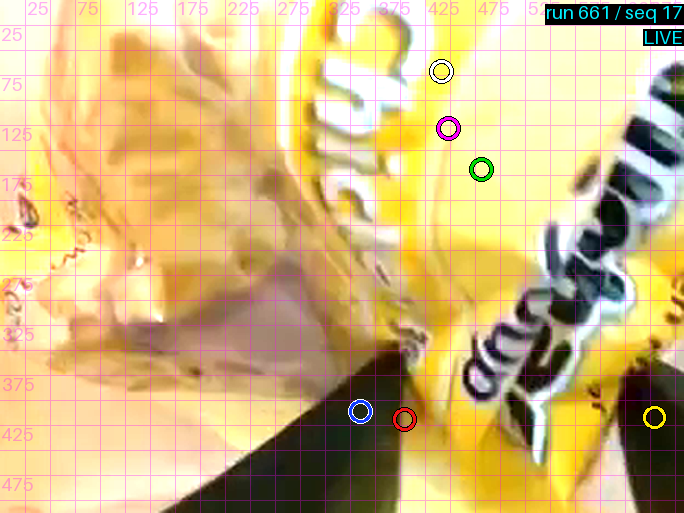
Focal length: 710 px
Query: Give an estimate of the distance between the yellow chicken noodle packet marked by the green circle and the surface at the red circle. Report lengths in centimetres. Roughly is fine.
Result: That's roughly 4 cm.
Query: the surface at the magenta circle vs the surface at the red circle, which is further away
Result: The farther one is the surface at the red circle.
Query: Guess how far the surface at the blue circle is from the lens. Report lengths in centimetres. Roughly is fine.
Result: 8 cm or so.
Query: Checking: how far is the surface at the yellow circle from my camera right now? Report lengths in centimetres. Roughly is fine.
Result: It's 9 cm away.
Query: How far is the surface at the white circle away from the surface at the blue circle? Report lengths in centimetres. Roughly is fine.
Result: Estimated: 4 cm.
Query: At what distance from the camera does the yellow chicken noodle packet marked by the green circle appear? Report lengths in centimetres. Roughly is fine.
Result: Roughly 7 cm from the viewpoint.
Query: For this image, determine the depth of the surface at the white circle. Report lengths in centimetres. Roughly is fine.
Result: I'd estimate 7 cm.
